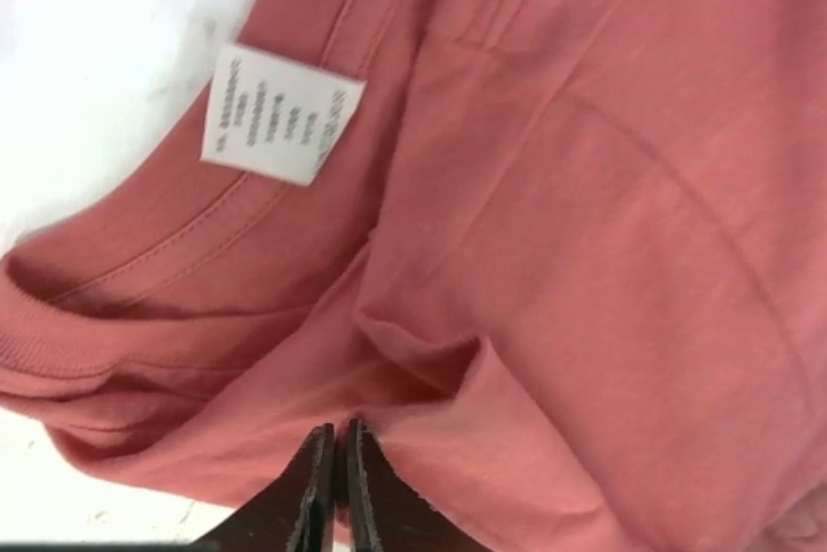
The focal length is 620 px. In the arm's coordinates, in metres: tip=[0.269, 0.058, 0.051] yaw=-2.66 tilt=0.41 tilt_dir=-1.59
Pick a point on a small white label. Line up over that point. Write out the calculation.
Small white label: pixel (279, 112)
Where the gripper would land: (322, 391)
Gap right in the image ≈ -0.007 m
Gap up in the image ≈ 0.069 m
Image right, in the arm's axes = (cos(yaw), sin(yaw)) = (cos(-2.66), sin(-2.66)) = (-0.886, -0.463)
Image up, in the arm's axes = (-sin(yaw), cos(yaw)) = (0.463, -0.886)
Move = gap right × image right + gap up × image up = -0.007 × (-0.886, -0.463) + 0.069 × (0.463, -0.886) = (0.038, -0.058) m
New position = tip + move = (0.269, 0.058) + (0.038, -0.058) = (0.307, 0.000) m
Distance to move = √(0.038² + (-0.058)²) = 0.069 m
Lined up to begin with (within 0.02 m)? 0.069 ≥ 0.02, so no
